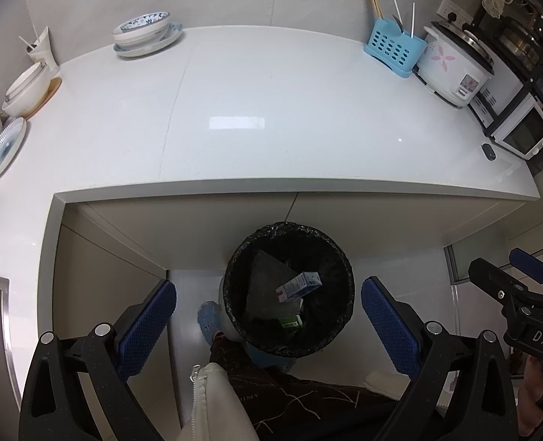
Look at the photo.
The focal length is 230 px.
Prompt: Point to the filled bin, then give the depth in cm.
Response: (289, 291), 58.4 cm

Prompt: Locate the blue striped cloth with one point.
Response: Not in this picture.

